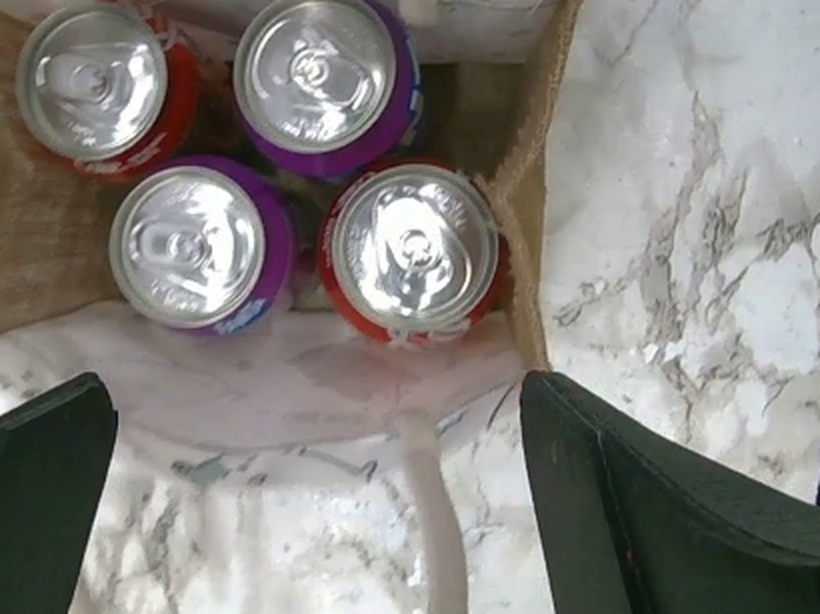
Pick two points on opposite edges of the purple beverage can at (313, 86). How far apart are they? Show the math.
True size ~ 6.0 cm
Edges: (243, 110), (412, 54)
Size in pixels = sqrt((412 - 243)**2 + (110 - 54)**2) = 178 px
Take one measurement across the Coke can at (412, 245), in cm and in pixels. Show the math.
True size ~ 6.0 cm
Edges: (412, 163), (412, 345)
Size in pixels = 345 - 163 = 182 px
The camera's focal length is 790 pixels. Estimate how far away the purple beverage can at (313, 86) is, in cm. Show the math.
Distance = focal length * true size / size in pixels = 790 * 6.0 / 178 = 26.6 cm
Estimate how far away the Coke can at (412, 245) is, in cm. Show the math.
Distance = focal length * true size / size in pixels = 790 * 6.0 / 182 = 26.0 cm
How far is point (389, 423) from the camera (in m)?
0.260
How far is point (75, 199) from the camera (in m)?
0.314
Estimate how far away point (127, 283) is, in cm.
27.2
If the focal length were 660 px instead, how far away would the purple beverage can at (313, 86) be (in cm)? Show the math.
Distance = focal length * true size / size in pixels = 660 * 6.0 / 178 = 22.2 cm
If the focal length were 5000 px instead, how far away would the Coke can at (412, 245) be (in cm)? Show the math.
Distance = focal length * true size / size in pixels = 5000 * 6.0 / 182 = 164.8 cm
